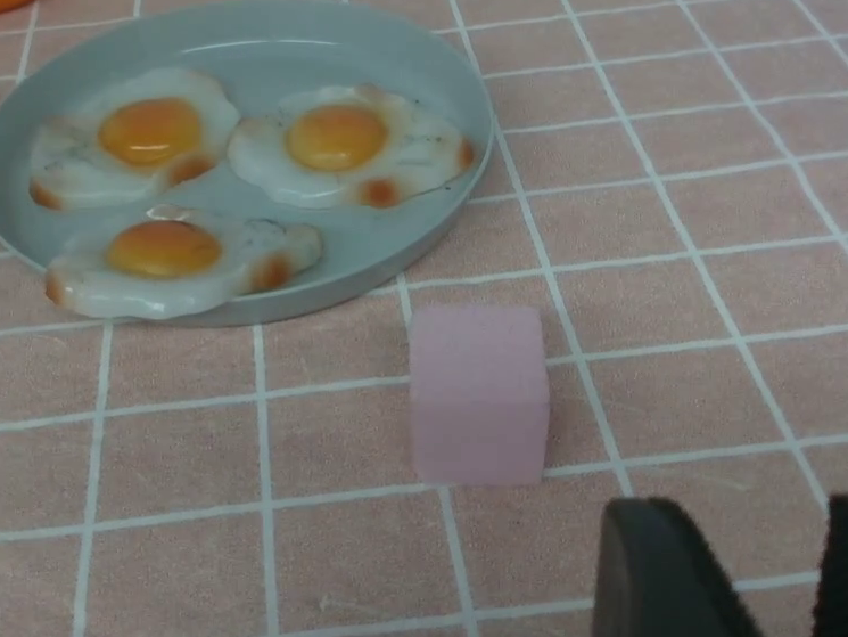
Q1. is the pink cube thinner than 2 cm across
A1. no

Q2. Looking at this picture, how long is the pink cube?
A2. ~4.7 cm

